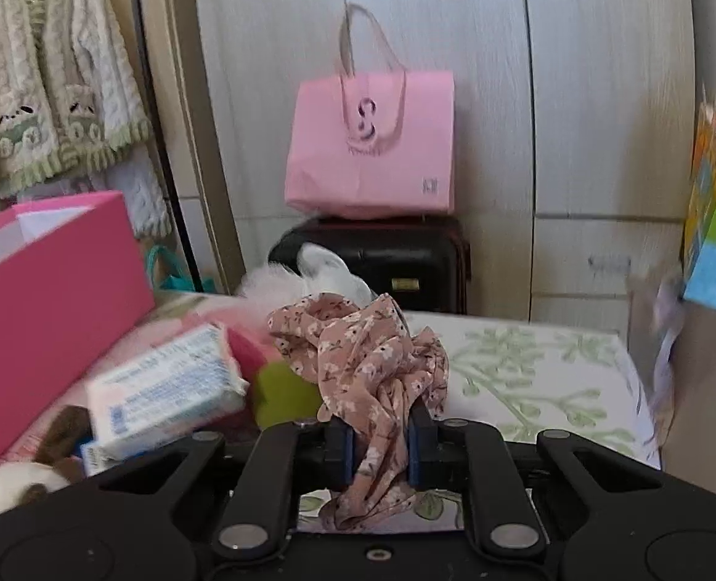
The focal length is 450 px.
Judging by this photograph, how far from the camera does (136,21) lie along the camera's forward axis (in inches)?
26.67

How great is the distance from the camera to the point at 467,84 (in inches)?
31.63

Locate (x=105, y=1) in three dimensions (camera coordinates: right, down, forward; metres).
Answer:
(-0.670, -0.758, 0.891)

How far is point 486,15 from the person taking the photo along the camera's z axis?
28.68 inches

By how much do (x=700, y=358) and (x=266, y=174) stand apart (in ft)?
3.270

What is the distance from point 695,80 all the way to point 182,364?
0.977 meters

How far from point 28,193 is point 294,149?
759 mm

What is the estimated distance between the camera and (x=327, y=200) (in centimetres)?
83.3

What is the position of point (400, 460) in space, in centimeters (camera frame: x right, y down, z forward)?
(1.0, 4.0, 10.3)

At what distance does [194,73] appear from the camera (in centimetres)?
111.0

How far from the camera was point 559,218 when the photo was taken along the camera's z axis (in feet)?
2.880

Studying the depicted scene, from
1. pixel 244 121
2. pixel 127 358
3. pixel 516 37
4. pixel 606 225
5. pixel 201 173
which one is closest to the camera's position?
pixel 127 358

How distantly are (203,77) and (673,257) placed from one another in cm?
128.0

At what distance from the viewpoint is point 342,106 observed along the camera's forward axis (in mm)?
815

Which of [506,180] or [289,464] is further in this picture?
[506,180]

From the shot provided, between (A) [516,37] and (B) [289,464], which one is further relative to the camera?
(A) [516,37]

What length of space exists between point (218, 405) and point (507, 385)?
160 millimetres

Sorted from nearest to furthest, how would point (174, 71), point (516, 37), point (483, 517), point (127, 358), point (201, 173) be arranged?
point (483, 517)
point (127, 358)
point (516, 37)
point (174, 71)
point (201, 173)

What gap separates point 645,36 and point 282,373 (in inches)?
35.09

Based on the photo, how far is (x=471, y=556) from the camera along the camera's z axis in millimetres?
53

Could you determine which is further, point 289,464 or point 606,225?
point 606,225

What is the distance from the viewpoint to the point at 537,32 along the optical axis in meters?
0.716

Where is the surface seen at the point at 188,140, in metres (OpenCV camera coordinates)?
(-0.467, -0.413, 1.153)
